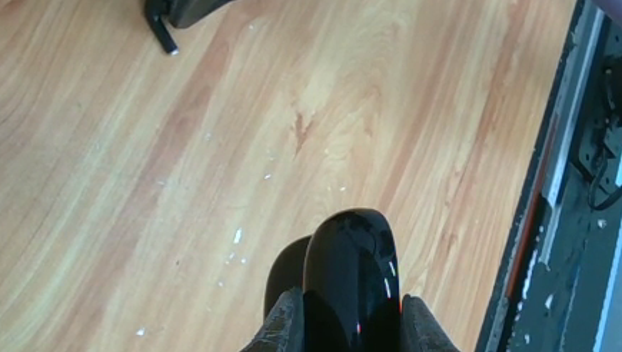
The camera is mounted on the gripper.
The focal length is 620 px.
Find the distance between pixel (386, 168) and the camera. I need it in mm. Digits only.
406

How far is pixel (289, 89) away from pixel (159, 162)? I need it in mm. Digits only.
92

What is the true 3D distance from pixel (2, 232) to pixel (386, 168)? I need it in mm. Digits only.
228

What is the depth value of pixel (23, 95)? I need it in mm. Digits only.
281

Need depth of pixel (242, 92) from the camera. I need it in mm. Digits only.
346

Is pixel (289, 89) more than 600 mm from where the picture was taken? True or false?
False.

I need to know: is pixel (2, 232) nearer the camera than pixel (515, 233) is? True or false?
True.

